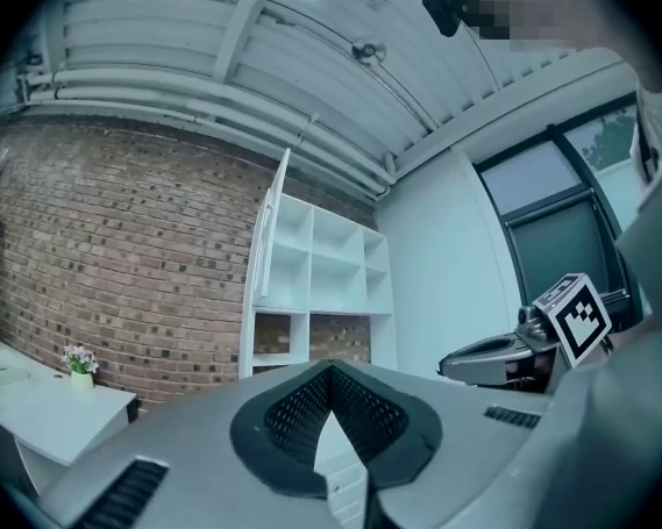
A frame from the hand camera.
### If you stretched a string from the point at <438, 197> straight to the point at <451, 198>, how long would it be?
About 0.14 m

### Estimate how far from the lens the point at <438, 197> is.
About 1.40 m

### Camera-to-point at <451, 198> range?
About 1.29 m

### Measure the point at <262, 352> to the point at <414, 305>, straight line.
About 1.23 m

### For this image, is the camera closer to the point at <460, 185> or not, when compared with the point at <262, 352>? True or false?
False

